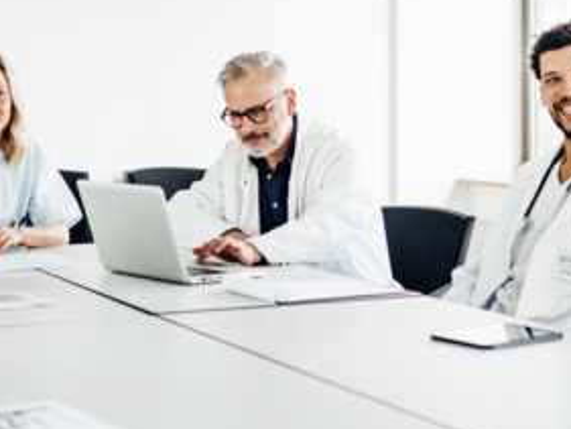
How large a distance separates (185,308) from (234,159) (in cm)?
151

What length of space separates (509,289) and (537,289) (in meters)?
0.25

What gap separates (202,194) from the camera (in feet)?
14.0

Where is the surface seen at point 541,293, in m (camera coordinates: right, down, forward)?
(0.67, 0.21, 3.06)

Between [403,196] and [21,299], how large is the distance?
350cm

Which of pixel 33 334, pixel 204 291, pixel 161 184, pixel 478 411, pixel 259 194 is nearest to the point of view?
pixel 478 411

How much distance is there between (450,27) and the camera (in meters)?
6.13

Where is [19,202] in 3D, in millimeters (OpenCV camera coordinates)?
(-1014, -46, 4334)

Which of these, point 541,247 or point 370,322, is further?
point 541,247

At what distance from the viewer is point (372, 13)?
237 inches

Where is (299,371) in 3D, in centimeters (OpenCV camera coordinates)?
(2, 28, 205)

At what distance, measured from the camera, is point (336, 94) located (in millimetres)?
5945

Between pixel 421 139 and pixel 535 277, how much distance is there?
305cm

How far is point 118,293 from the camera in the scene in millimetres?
2957

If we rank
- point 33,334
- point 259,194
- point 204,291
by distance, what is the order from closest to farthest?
point 33,334 < point 204,291 < point 259,194

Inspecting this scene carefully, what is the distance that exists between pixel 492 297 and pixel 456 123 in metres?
2.94

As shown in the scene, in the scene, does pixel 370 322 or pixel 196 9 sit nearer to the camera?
pixel 370 322

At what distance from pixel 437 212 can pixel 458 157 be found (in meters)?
2.47

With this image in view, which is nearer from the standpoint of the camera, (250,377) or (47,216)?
(250,377)

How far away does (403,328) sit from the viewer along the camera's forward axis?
2.51 m

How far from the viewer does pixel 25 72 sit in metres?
5.29

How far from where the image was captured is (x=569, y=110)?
10.7 ft

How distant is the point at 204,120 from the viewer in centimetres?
567
